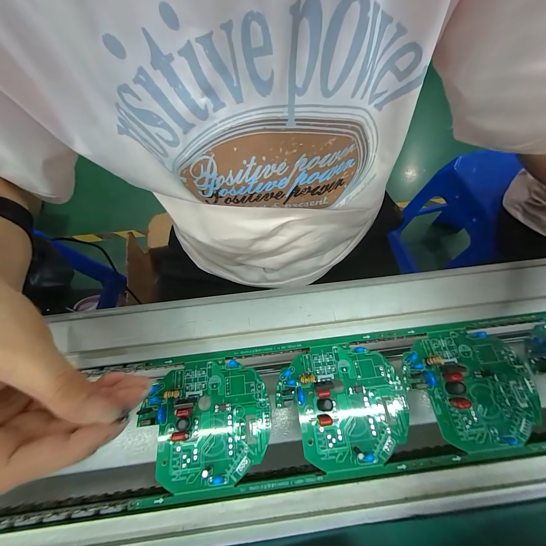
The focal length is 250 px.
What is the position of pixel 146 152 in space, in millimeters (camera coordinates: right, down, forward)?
(-110, -105, 216)

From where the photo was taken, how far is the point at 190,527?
0.156 meters

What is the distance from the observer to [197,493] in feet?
0.551

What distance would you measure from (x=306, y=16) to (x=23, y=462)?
254 mm

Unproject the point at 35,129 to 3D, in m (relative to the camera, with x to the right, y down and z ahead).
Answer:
(-0.187, -0.113, 0.195)

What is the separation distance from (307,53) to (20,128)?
0.719ft

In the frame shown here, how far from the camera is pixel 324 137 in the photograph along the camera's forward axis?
0.176 metres

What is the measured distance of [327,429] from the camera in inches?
7.22

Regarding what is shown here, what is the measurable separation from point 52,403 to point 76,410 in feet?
0.037

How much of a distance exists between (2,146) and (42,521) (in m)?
0.279

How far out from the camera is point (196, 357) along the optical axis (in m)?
0.209

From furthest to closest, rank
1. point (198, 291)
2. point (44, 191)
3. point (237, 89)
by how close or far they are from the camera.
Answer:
point (198, 291) > point (44, 191) > point (237, 89)

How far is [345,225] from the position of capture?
0.306 m

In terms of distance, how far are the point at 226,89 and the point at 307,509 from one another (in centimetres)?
27.8

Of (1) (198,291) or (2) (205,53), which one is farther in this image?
(1) (198,291)

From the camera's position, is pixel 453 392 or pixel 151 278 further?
pixel 151 278

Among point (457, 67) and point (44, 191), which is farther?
point (44, 191)

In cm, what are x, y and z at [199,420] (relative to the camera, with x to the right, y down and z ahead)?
(-5.6, 11.2, 18.8)

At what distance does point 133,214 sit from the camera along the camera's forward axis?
126.0 cm

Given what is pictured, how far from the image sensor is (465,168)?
2.178ft

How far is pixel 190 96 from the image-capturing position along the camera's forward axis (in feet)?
0.532

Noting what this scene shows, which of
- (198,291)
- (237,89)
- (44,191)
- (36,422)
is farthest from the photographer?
(198,291)

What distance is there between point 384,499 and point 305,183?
0.233 metres
